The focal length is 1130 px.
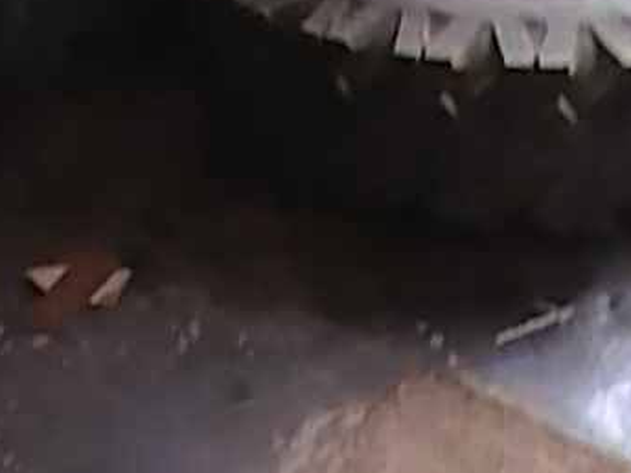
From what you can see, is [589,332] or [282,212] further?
[282,212]

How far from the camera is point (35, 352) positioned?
1.032m

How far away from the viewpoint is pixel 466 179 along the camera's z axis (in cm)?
106.4

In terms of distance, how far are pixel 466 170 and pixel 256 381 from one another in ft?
0.918

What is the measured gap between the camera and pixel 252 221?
3.728ft

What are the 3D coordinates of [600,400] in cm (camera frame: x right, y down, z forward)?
(23.3, 13.3, 94.5)

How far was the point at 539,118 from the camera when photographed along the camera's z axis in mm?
1003

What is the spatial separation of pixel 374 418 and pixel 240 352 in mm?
146

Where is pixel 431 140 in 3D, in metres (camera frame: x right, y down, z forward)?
(0.107, -0.089, 1.046)

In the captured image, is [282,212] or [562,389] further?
[282,212]

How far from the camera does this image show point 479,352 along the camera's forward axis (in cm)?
99.3

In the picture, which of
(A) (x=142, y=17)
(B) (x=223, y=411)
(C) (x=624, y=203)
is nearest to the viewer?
(B) (x=223, y=411)

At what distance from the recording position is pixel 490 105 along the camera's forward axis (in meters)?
1.007

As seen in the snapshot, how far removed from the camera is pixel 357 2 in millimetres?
1066

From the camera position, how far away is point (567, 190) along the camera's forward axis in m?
1.056

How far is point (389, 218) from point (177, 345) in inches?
9.74

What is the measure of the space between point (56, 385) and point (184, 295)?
0.169 m

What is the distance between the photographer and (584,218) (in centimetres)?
107.8

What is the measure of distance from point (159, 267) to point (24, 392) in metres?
0.203

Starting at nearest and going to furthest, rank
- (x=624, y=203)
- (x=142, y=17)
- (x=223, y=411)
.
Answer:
(x=223, y=411), (x=624, y=203), (x=142, y=17)

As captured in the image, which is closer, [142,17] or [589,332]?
[589,332]

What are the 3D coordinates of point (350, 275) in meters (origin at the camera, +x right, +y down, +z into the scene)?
(0.034, 0.038, 1.126)

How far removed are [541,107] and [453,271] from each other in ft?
0.645
